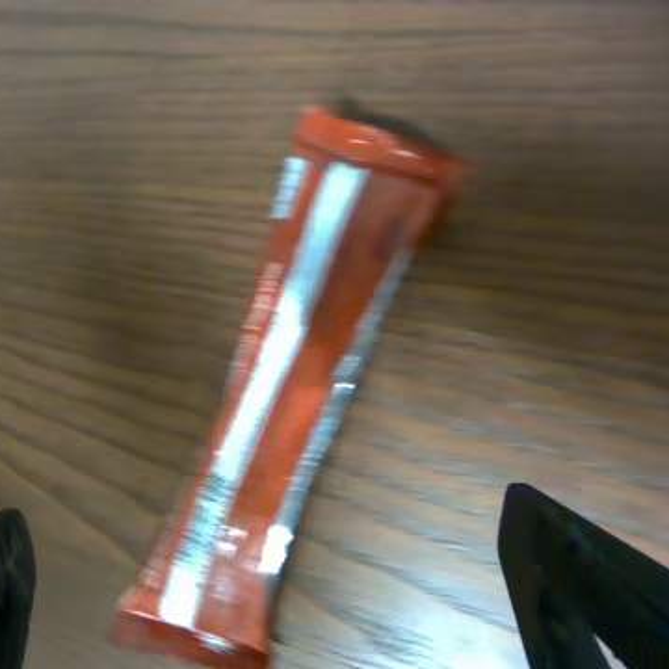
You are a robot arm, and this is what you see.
- What horizontal-and-vertical displacement aligns the gripper with the orange-and-white packet in mm? Roughly is fine.
- right 35 mm and up 38 mm
- Ignoring left-right and up-down, how far ahead of the fingers along the gripper's pointing direction is the orange-and-white packet in mm? Roughly is fine.
- about 105 mm
